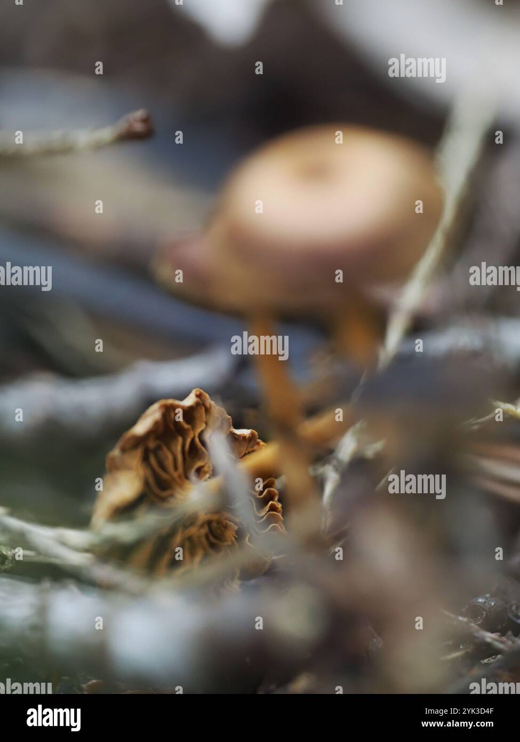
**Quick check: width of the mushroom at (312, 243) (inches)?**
1.0 inches.

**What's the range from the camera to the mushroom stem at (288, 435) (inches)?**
4.0 inches.

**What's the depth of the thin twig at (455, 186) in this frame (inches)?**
4.3 inches.

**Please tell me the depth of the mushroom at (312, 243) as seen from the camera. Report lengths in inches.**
4.1 inches.

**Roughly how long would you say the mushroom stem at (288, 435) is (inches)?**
0.9 inches.

